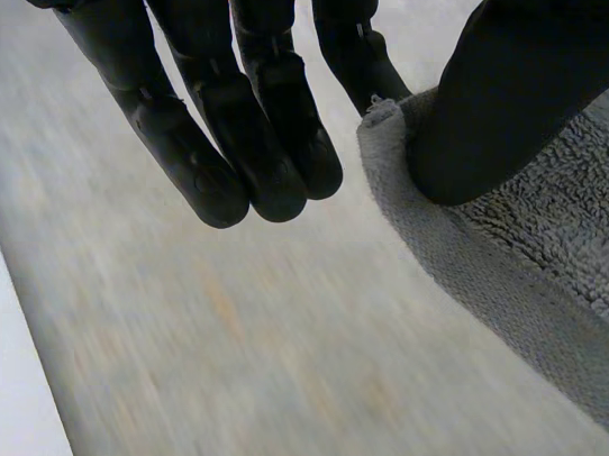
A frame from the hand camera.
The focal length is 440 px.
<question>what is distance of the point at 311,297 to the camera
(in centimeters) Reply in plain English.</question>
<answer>It's about 52.9cm away.</answer>
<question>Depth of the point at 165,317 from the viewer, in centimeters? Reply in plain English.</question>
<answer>About 55.4cm.</answer>
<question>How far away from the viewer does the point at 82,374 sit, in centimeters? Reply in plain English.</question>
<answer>Depth: 54.9cm.</answer>
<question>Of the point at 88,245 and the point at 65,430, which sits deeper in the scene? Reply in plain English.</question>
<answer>The point at 88,245.</answer>
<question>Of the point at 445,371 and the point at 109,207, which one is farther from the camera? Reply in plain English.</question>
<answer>I'd go with the point at 109,207.</answer>
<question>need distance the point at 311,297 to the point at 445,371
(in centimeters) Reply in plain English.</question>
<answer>My estimate is 17.2cm.</answer>
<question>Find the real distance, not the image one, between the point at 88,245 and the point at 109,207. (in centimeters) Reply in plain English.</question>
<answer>Somewhere around 5.9cm.</answer>
